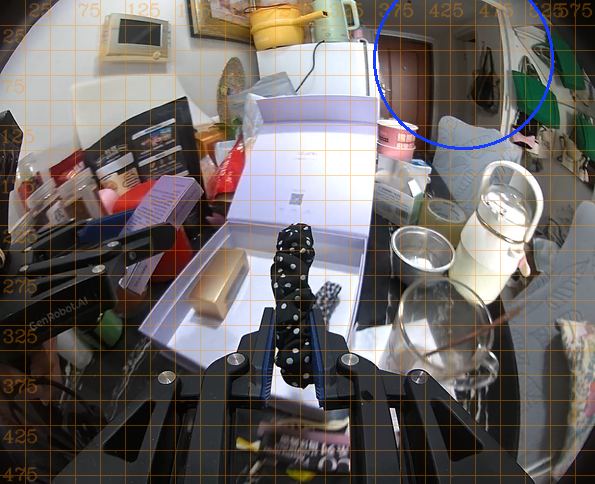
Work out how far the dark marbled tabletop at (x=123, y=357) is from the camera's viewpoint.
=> ~23.7 cm
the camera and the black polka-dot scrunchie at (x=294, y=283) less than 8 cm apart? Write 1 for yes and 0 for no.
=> 0
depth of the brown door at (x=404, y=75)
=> ~236.6 cm
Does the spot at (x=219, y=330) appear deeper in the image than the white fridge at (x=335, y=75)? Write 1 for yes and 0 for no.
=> 0
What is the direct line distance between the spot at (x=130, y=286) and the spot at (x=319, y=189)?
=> ~27.8 cm
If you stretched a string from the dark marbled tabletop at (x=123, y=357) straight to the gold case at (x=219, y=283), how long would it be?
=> ~19.2 cm
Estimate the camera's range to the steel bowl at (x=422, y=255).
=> ~31.5 cm
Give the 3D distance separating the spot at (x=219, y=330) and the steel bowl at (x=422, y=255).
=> ~31.2 cm
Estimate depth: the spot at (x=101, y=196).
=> ~28.0 cm
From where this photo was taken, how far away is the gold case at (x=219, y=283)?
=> ~27.8 cm
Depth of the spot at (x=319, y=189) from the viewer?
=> ~32.8 cm
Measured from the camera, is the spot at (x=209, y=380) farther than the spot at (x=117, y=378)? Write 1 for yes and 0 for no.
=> 0
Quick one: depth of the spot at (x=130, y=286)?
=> ~12.4 cm
